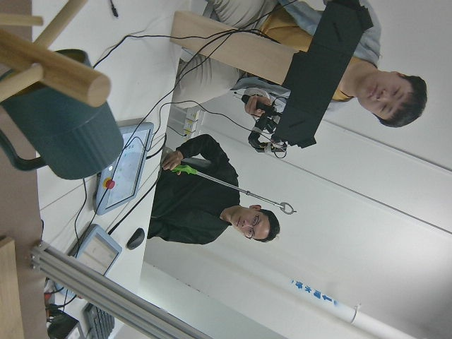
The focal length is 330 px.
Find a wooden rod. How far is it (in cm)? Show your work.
Location: (69, 77)
Endpoints: (44, 82), (58, 54)
Span in pixels = √((58 − 44)² + (82 − 54)²) = 31 px
Real span ≈ 2.3 cm
Distance = focal length × real span / span in pixels = 330 × 2.3 / 31 = 24.5 cm
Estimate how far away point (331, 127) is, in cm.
229.9
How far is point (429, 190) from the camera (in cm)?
221.1
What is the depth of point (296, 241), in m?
2.77
